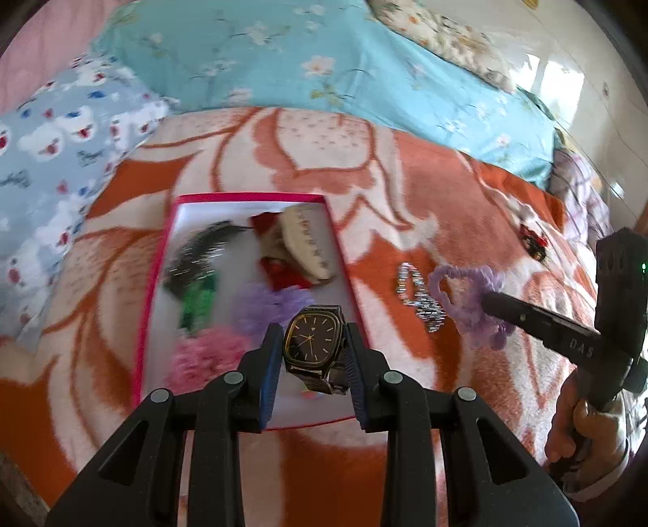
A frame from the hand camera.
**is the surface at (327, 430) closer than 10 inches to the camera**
Yep

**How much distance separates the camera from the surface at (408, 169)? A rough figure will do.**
Approximately 18 inches

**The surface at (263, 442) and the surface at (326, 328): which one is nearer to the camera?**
The surface at (326, 328)

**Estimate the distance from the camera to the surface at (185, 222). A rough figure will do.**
Approximately 12 inches

